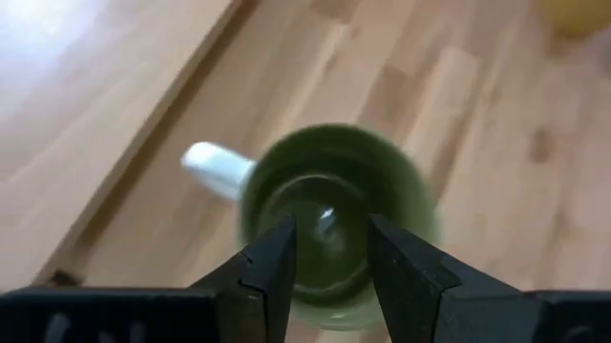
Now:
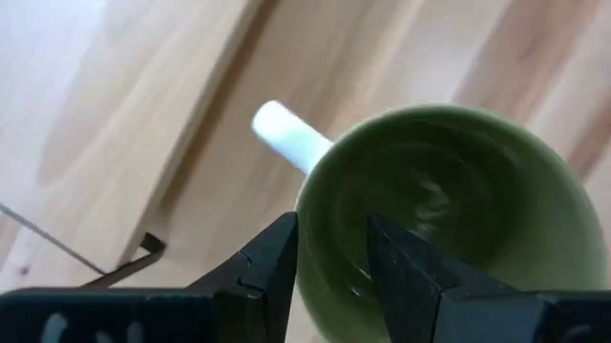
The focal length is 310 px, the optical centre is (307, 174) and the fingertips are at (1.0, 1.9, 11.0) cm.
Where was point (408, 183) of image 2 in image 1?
[311, 210]
